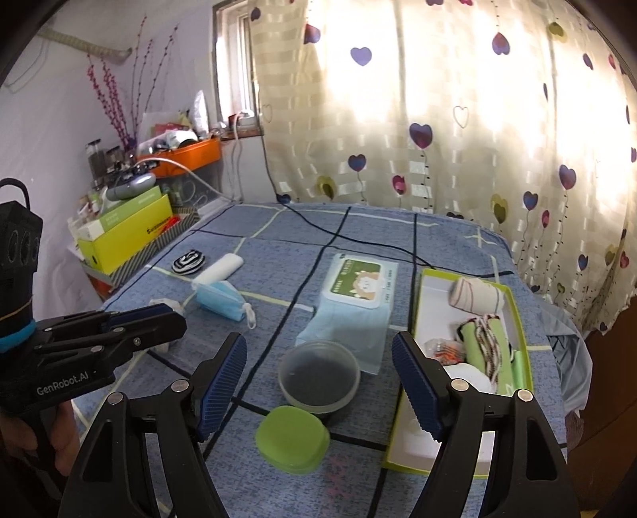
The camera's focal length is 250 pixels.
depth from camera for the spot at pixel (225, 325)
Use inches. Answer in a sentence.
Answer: In camera coordinates, the spot at pixel (225, 325) has a depth of 12.5 inches.
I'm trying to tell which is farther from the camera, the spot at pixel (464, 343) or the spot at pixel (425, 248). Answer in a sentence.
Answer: Out of the spot at pixel (464, 343) and the spot at pixel (425, 248), the one further from the camera is the spot at pixel (425, 248).
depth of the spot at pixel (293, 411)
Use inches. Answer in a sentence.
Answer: From the lens, the spot at pixel (293, 411) is about 6.6 inches away.
